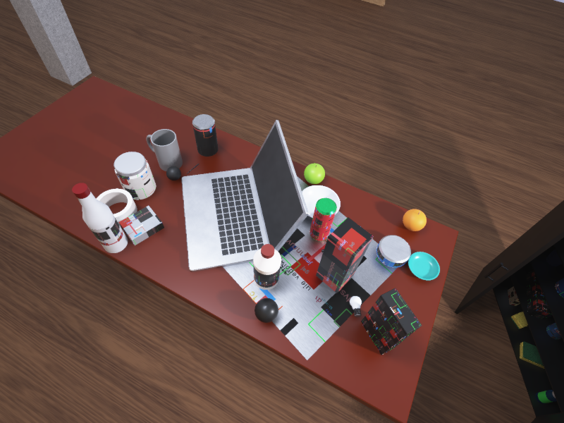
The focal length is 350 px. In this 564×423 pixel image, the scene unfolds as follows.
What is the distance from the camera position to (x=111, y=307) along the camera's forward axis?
1594 millimetres

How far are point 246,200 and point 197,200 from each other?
14.1 centimetres

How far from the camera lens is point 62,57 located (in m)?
2.32

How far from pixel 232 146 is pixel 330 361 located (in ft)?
2.36

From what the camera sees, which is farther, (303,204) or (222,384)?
(222,384)

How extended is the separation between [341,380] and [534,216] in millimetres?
1877

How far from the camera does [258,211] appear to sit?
99.8 centimetres

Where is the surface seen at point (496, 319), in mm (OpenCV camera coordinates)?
(1020, 514, 1664)

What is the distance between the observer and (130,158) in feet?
3.11

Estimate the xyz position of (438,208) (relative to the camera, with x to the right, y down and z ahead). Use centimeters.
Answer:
(91.0, -1.8, 203.1)

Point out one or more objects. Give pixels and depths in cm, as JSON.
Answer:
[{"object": "ball", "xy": [266, 310], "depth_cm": 79.0}, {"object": "box", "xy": [142, 225], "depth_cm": 93.0}, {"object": "can", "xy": [323, 218], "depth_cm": 87.4}]

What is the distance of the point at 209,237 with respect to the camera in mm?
939

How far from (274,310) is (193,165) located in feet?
1.79

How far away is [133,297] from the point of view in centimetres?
162.5

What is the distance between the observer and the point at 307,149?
2249mm

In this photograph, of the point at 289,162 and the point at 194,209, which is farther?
the point at 194,209

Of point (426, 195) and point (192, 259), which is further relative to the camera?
point (426, 195)

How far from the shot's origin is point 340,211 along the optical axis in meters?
1.03
